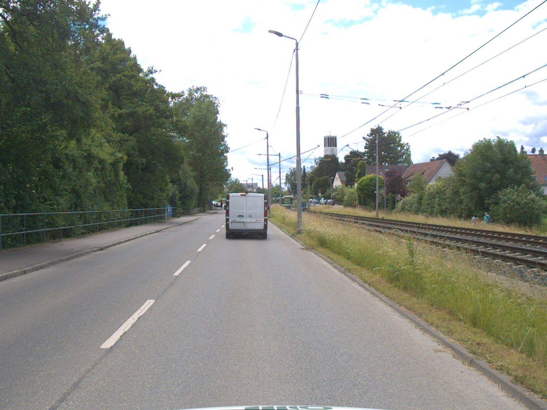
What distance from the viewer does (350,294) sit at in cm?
959

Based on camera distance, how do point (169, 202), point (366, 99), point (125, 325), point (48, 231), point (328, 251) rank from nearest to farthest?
1. point (125, 325)
2. point (328, 251)
3. point (48, 231)
4. point (366, 99)
5. point (169, 202)

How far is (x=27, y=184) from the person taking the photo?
2038 cm

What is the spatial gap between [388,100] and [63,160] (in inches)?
597

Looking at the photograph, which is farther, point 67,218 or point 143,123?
point 143,123

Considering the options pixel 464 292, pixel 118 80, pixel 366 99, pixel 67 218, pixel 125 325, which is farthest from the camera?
pixel 118 80

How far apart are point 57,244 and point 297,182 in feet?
35.6

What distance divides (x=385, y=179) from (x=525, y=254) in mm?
63859

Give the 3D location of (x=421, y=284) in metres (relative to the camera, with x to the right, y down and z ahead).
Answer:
(2.42, 1.24, 9.13)

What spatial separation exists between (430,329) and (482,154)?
144ft

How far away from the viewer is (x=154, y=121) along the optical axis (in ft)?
142

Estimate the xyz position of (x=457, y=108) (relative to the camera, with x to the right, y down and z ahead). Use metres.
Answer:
(8.74, -4.39, 26.43)

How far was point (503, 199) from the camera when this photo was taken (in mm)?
45129

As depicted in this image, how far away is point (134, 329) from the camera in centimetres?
688

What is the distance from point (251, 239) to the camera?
23997 millimetres

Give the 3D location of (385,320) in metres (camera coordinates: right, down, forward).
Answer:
(1.50, 1.47, 7.43)

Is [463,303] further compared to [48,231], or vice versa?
[48,231]

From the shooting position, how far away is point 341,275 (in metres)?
12.2

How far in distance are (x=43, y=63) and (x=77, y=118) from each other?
6.78 ft

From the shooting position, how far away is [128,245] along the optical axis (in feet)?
71.4

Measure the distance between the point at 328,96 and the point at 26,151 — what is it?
1349 cm

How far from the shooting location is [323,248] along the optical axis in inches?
741

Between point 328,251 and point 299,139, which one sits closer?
point 328,251
